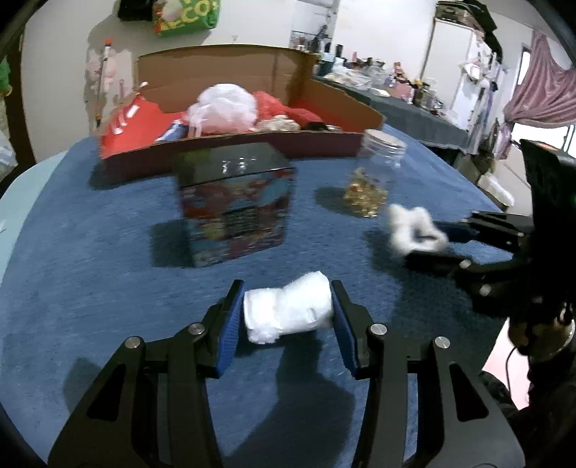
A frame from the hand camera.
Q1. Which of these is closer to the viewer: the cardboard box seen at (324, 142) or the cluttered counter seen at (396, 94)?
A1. Going with the cardboard box.

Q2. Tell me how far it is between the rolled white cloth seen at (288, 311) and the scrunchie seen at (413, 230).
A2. That's roughly 13cm.

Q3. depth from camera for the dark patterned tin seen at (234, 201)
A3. About 12cm.

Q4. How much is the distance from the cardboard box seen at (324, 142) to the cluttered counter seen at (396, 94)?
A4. Looks like 140cm.

